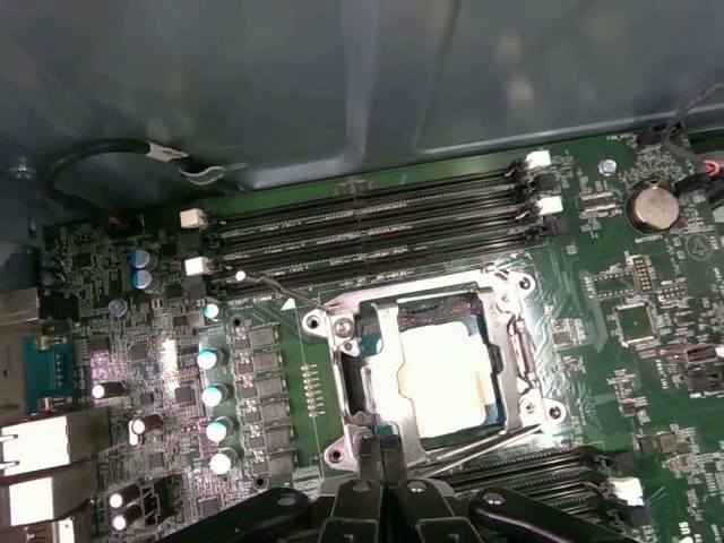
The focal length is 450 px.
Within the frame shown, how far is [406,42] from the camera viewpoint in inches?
4.92

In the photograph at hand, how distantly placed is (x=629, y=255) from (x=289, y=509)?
0.183 meters

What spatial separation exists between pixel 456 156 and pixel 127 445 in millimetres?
190

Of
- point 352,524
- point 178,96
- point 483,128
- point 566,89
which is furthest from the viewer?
point 483,128

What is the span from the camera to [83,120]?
0.441 ft

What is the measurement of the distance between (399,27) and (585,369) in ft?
0.515

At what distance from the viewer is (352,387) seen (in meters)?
0.188

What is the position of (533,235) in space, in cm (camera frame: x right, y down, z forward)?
(7.5, -1.8, 19.4)

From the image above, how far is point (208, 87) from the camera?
133mm

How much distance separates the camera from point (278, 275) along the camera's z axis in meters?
0.196

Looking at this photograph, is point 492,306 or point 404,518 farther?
point 492,306

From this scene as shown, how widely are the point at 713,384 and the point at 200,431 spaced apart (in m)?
0.221

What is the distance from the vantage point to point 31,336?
181 mm

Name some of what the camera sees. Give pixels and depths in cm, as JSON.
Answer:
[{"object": "cpu", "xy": [447, 375], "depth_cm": 18.3}, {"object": "socket", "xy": [523, 341], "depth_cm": 19.0}]

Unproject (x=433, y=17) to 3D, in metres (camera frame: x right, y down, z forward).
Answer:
(0.019, -0.068, 0.117)

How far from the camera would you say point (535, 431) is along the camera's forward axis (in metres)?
0.188

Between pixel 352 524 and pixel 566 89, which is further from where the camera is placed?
pixel 566 89

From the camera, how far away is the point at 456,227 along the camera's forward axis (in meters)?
0.200
